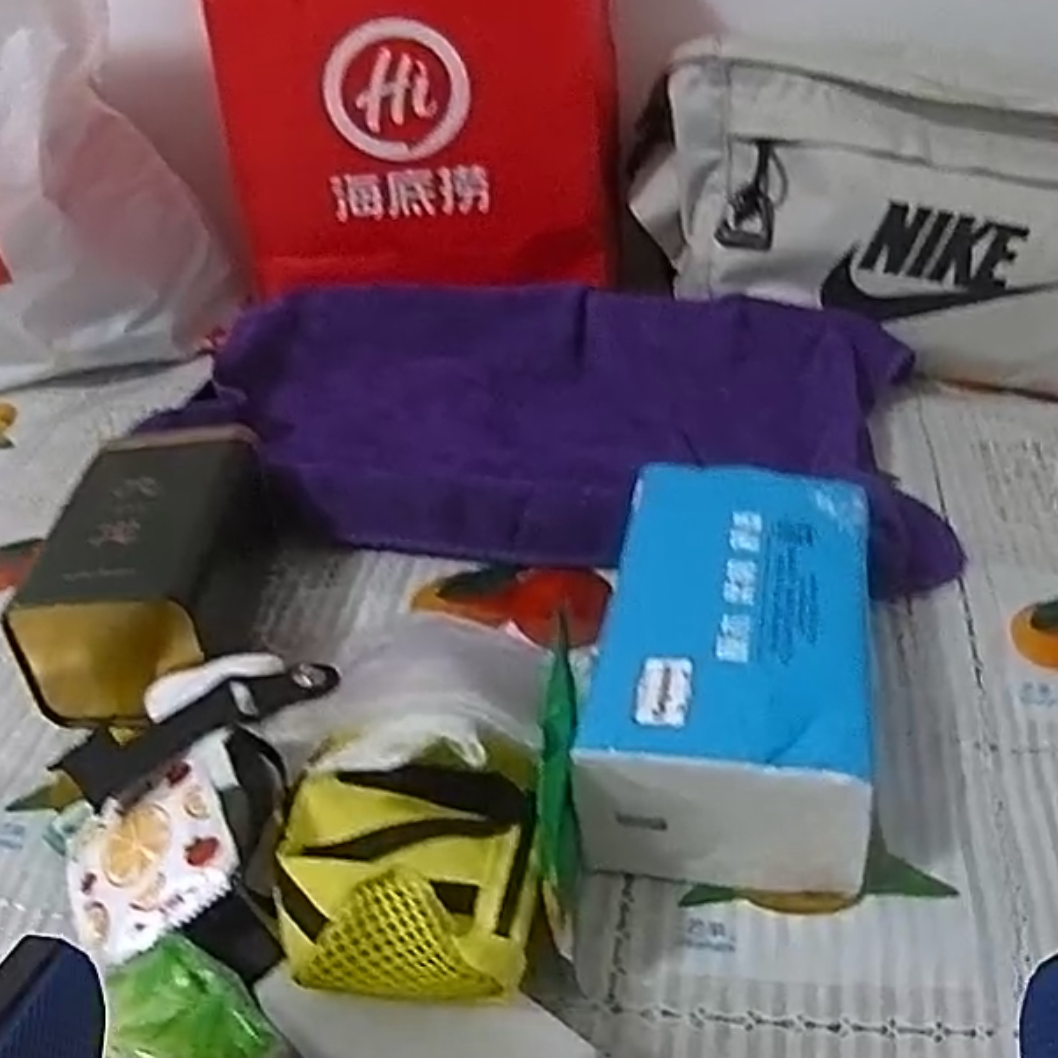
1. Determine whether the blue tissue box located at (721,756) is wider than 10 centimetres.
no
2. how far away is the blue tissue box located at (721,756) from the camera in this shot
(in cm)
The camera is 30.0 centimetres from the blue tissue box located at (721,756).
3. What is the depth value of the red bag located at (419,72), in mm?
Around 552 millimetres.
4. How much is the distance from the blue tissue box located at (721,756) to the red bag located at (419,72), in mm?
It's about 451 millimetres.
